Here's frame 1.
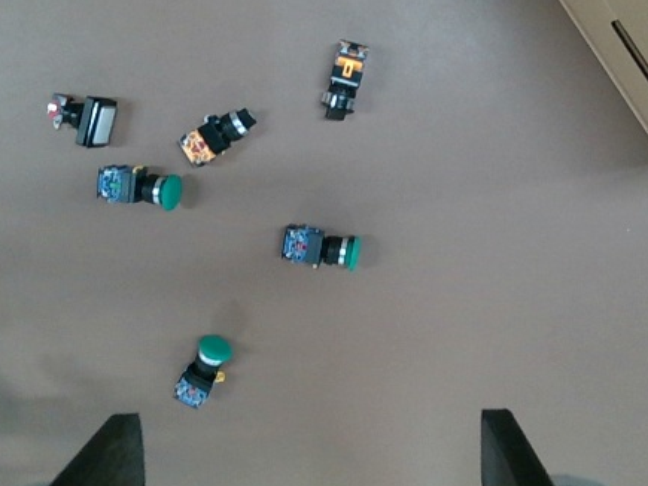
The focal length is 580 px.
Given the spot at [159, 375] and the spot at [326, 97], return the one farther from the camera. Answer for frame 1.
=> spot at [159, 375]
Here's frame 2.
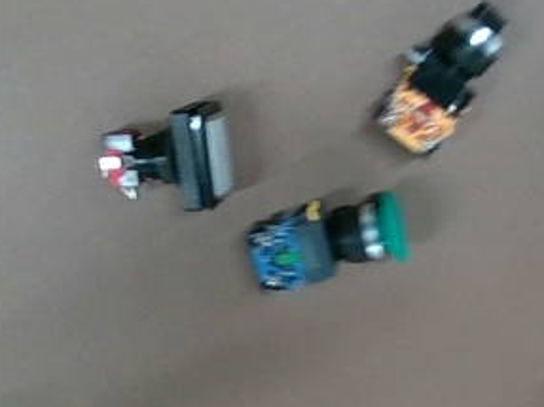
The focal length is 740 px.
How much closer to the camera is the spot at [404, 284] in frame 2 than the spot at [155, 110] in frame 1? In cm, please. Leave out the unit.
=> 20.0
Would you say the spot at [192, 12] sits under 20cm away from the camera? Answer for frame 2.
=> Nope
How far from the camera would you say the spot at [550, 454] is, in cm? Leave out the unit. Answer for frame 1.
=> 68.0
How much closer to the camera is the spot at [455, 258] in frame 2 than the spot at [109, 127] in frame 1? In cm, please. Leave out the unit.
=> 20.4
